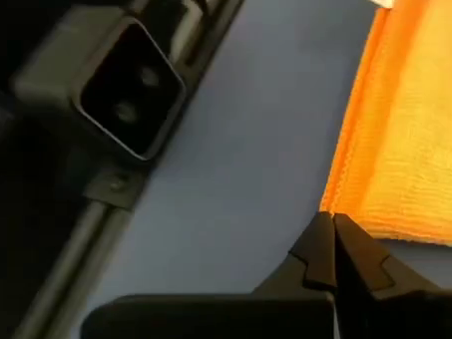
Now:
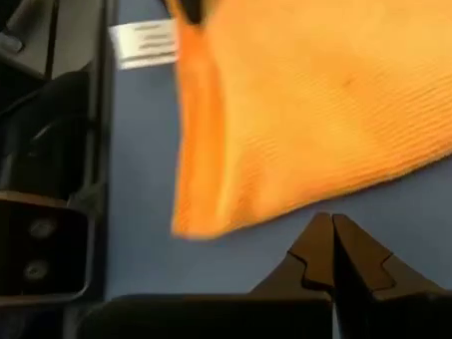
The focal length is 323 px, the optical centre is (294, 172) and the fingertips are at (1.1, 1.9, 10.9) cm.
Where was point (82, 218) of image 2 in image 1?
[173, 89]
